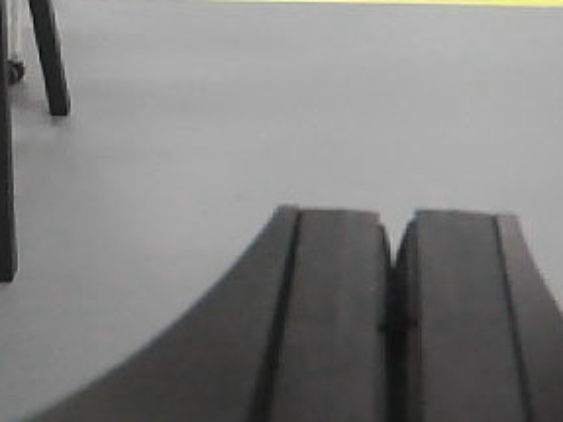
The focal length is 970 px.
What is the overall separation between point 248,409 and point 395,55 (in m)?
2.354

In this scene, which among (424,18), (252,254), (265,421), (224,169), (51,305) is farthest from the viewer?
(424,18)

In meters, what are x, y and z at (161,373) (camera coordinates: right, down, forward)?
(-0.010, 0.013, 0.087)

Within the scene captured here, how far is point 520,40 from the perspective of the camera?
248.1 cm

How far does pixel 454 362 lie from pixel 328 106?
2075mm

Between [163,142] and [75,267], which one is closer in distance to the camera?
[75,267]

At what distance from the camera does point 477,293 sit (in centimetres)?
10.0

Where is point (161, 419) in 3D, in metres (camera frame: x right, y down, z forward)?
(-0.009, 0.016, 0.080)

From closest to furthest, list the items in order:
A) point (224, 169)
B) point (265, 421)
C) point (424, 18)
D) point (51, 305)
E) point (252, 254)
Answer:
point (265, 421), point (252, 254), point (51, 305), point (224, 169), point (424, 18)

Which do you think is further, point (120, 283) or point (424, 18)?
point (424, 18)

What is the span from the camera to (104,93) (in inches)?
86.49

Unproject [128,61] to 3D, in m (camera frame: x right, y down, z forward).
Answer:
(-0.365, -0.357, 2.343)

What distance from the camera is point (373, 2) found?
2.690m

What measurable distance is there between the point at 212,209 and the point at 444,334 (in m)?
1.721

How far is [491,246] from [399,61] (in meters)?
2.298

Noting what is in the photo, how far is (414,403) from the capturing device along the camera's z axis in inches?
3.42

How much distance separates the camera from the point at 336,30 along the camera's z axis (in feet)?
8.299

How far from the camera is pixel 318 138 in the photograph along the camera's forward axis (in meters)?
2.036

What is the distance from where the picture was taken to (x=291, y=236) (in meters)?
0.111

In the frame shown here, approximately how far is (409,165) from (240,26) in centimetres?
79.6

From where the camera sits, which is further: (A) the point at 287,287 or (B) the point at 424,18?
(B) the point at 424,18

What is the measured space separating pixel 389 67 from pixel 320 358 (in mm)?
2277

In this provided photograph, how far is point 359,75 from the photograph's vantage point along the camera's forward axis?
2.291m
